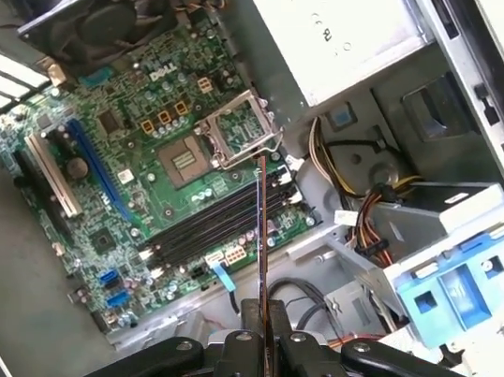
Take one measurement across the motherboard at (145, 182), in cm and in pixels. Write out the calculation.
True size: about 24.6 cm
Opposite edges: (46, 232), (271, 119)
Size in pixels = sqrt((271 - 46)^2 + (232 - 119)^2) = 252 px
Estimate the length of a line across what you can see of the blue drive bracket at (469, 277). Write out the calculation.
True size: about 4.4 cm
Opposite edges: (454, 249), (491, 317)
Size in pixels = sqrt((491 - 454)^2 + (317 - 249)^2) = 77 px
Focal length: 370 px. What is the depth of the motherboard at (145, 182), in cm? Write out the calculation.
Depth = focal length * true size / size in pixels = 370 * 24.6 / 252 = 36.1 cm
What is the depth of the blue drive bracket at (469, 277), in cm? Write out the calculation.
Depth = focal length * true size / size in pixels = 370 * 4.4 / 77 = 21.1 cm
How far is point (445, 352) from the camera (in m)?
0.225
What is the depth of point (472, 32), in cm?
20.0
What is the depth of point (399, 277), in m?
0.220
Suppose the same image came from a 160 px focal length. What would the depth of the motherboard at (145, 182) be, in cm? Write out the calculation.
Depth = focal length * true size / size in pixels = 160 * 24.6 / 252 = 15.6 cm
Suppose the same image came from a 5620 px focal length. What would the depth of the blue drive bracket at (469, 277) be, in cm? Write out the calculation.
Depth = focal length * true size / size in pixels = 5620 * 4.4 / 77 = 321.1 cm
